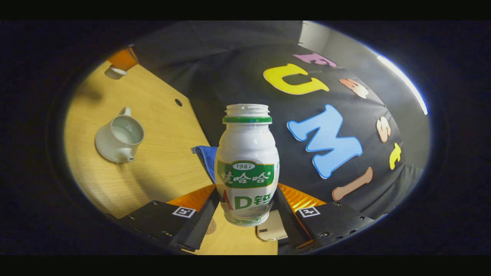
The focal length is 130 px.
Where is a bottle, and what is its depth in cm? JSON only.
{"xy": [247, 158], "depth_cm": 9.3}
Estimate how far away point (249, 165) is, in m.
0.095
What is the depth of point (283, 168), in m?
0.470
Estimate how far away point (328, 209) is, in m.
0.068
